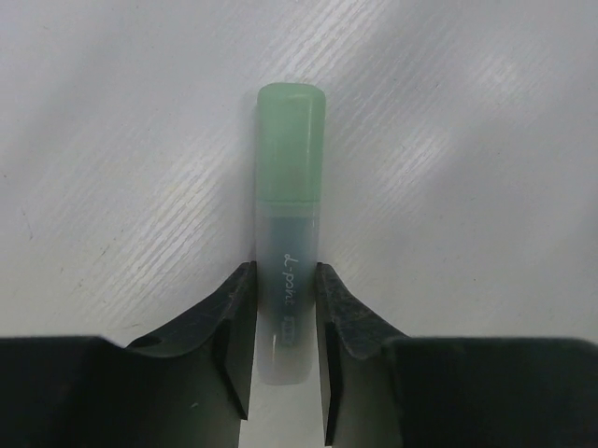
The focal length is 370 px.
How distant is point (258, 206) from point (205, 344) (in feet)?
0.24

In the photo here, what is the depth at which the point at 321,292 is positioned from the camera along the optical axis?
0.11 meters

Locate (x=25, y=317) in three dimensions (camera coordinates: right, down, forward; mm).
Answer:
(-112, 36, 147)

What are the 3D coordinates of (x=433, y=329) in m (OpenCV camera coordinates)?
(0.059, 0.045, 0.164)

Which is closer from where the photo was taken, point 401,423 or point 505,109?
point 401,423

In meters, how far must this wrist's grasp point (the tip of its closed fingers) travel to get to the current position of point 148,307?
0.06

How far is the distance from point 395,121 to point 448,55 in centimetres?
3.1

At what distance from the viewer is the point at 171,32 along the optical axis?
128mm

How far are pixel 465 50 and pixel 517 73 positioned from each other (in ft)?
0.08

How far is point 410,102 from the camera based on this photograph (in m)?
0.14

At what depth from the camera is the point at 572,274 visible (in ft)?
0.54

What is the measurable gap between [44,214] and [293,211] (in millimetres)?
96

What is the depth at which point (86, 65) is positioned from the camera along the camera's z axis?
0.13 metres

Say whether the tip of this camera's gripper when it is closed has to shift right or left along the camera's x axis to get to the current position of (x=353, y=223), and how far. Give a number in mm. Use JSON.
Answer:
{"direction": "right", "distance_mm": 27}

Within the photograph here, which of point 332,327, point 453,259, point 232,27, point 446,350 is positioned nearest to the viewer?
point 446,350

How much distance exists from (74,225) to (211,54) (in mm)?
83

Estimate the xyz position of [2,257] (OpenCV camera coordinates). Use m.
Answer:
(-0.116, 0.011, 0.141)

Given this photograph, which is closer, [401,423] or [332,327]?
[401,423]

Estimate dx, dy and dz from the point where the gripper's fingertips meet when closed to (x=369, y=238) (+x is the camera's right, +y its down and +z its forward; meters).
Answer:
(0.034, -0.012, 0.002)

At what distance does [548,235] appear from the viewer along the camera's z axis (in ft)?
0.52

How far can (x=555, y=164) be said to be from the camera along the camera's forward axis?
0.497 feet

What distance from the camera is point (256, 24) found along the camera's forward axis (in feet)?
0.43

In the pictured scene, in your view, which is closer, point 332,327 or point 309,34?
point 332,327

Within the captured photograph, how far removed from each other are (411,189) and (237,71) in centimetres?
8.1

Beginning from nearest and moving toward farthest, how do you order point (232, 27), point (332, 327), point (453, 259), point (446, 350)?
1. point (446, 350)
2. point (332, 327)
3. point (232, 27)
4. point (453, 259)

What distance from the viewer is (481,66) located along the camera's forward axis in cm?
14.0

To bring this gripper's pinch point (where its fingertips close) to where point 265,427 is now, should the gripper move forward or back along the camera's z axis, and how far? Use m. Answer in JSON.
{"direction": "forward", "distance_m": 0.019}
